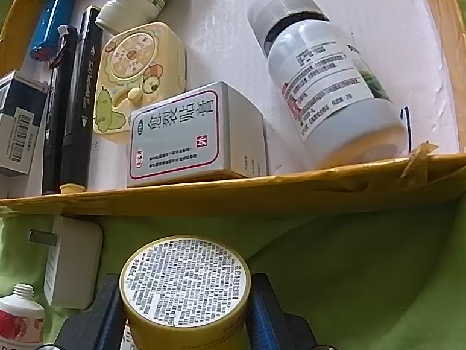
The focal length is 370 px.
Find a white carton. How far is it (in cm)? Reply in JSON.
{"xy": [194, 137], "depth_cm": 12.8}
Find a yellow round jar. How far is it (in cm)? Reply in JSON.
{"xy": [186, 309], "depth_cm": 10.0}
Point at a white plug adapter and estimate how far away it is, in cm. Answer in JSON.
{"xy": [73, 264], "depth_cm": 18.4}
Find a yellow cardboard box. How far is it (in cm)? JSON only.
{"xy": [239, 195], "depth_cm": 11.5}
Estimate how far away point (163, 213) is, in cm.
15.6
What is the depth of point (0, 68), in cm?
28.3
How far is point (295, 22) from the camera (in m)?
0.120
